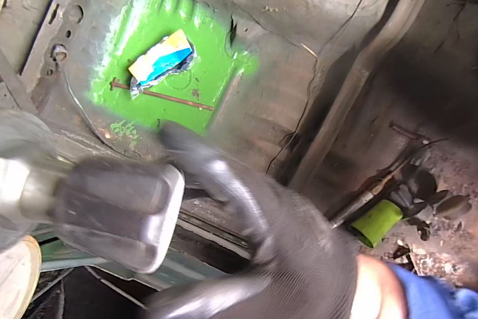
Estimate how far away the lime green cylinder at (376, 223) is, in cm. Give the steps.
Edges: (358, 239), (394, 203)
Physical size ≈ 13.3 cm
Size in the image = √((394 − 358)² + (239 − 203)²) = 51 px
Focal length ≈ 250 px
Depth = focal length × physical size / size in the image = 250 × 13.3 / 51 = 65.2 cm
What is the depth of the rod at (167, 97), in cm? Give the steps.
Edges: (110, 84), (212, 107)
Physical size ≈ 30.7 cm
Size in the image = √((212 − 110)² + (107 − 84)²) = 105 px
Depth = focal length × physical size / size in the image = 250 × 30.7 / 105 = 73.1 cm
